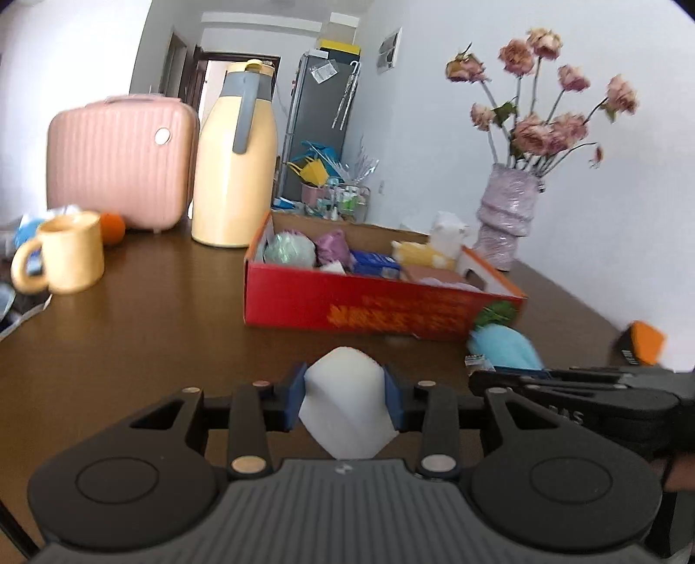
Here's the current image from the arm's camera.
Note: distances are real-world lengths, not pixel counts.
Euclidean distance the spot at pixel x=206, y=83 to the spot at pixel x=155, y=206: 4651 millimetres
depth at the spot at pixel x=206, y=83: 3725 millimetres
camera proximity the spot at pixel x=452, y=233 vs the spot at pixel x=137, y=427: the spot at pixel x=137, y=427
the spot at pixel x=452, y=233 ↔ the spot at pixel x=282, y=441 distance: 404 millimetres
